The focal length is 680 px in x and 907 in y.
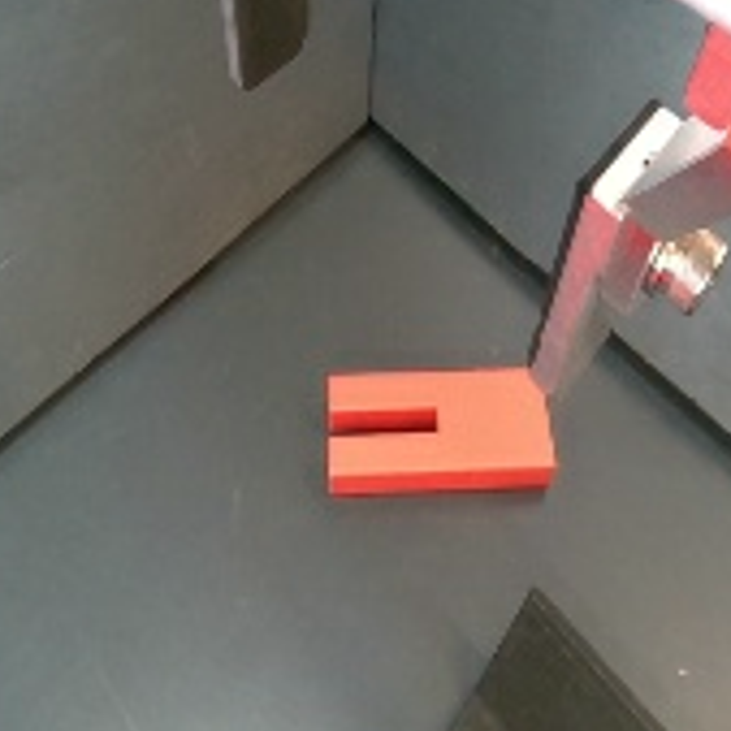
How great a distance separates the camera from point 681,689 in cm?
27.7

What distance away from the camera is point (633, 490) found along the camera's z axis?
313 mm

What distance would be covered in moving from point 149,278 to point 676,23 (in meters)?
0.276

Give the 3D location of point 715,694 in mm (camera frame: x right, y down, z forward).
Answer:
(140, 98, 276)

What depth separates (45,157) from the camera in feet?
1.015

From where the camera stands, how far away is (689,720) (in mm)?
272

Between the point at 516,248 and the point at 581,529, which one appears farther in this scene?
the point at 516,248

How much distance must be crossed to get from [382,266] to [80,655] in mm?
202

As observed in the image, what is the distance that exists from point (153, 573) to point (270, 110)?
192 mm

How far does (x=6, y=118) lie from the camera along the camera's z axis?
29.9 centimetres

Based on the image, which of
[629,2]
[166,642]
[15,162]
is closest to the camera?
[166,642]

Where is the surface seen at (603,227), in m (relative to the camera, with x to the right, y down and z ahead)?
(0.039, -0.017, 0.110)

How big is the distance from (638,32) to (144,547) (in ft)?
0.975

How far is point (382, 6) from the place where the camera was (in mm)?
400

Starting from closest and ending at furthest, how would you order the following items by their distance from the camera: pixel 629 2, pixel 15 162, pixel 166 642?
1. pixel 166 642
2. pixel 15 162
3. pixel 629 2

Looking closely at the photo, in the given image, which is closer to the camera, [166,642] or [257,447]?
[166,642]

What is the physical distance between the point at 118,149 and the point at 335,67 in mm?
131

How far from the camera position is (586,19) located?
341 millimetres

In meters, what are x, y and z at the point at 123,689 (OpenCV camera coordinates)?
(-0.097, 0.097, 0.272)

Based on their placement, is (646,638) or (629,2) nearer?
(646,638)

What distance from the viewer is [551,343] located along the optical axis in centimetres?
13.3

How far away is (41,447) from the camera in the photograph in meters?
0.317

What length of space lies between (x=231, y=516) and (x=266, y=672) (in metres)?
0.054
